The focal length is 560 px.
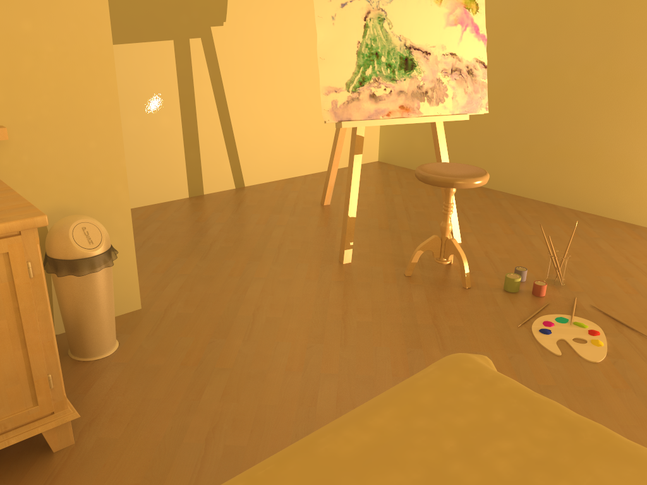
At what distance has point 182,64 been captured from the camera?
375cm

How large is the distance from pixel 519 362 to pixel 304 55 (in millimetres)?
3108

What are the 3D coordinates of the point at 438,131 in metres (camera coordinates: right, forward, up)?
(0.64, 3.12, 0.62)

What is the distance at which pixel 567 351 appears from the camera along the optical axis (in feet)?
7.25

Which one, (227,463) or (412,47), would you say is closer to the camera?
(227,463)

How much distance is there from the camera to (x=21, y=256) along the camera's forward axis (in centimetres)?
141

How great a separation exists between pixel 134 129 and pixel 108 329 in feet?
6.37

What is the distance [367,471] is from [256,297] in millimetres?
1632

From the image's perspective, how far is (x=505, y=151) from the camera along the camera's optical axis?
4.29 metres

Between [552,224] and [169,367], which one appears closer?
[169,367]

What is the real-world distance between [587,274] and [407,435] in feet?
7.17

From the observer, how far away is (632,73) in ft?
11.5

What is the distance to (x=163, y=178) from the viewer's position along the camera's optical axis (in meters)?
3.89

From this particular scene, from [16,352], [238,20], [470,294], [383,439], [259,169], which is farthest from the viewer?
[259,169]

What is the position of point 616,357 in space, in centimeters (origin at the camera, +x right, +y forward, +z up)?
(114, 218, -45)

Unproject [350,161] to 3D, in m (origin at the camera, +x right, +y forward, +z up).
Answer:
(0.14, 2.93, 0.42)

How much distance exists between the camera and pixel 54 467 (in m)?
1.58

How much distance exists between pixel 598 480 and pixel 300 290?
5.84ft

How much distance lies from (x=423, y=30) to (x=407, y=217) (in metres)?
1.24

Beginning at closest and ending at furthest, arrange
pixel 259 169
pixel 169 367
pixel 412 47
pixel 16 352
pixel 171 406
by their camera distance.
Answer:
pixel 16 352, pixel 171 406, pixel 169 367, pixel 412 47, pixel 259 169

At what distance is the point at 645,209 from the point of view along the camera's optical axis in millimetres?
3629

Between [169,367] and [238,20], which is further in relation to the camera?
[238,20]

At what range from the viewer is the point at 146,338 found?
2235mm
